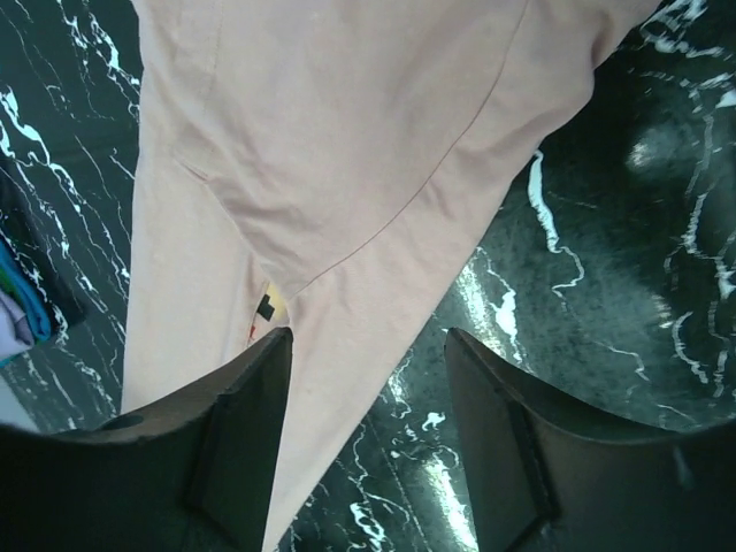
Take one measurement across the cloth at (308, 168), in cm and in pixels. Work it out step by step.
Real size ~ 23.6 cm
Opposite edges: (141, 51), (457, 273)
Size in pixels = sqrt((457 - 141)**2 + (273 - 51)**2) = 386 px
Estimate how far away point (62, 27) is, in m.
0.31
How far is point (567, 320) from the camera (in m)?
0.24
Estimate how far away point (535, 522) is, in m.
0.07
